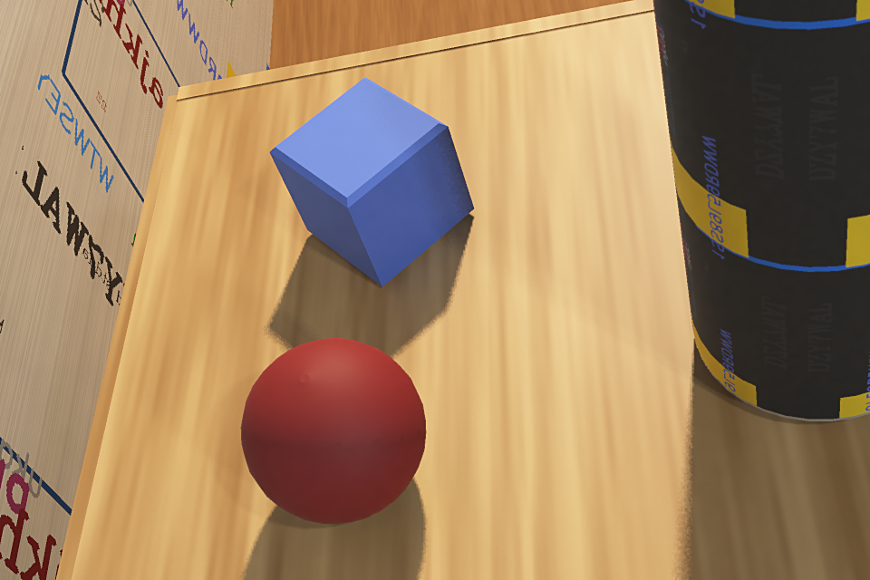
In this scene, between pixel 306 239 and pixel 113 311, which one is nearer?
pixel 306 239

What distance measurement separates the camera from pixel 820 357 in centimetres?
22.5

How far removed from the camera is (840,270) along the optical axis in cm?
20.4

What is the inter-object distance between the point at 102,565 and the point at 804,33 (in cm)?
19.3

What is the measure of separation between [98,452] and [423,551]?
92 mm

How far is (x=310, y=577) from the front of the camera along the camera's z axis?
0.830 ft

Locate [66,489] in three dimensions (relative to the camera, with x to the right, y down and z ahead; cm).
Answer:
(-16.4, 8.9, 51.6)

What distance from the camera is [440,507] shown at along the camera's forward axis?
25.6 cm

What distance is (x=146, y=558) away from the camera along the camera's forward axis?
0.873 feet

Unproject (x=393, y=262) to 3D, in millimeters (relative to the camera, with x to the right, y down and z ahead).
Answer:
(-11, -7, 297)

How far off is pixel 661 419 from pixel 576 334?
0.031 metres

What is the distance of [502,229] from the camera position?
0.995ft

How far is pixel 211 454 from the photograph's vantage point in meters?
0.280

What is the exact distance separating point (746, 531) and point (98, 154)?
47.2 cm

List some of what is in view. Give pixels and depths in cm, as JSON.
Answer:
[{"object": "ball", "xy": [333, 430], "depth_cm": 23.2}]

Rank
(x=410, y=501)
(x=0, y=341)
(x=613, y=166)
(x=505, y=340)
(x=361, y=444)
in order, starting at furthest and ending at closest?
(x=0, y=341) > (x=613, y=166) > (x=505, y=340) > (x=410, y=501) > (x=361, y=444)

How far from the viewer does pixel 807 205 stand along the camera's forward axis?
0.193m

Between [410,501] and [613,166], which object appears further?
[613,166]
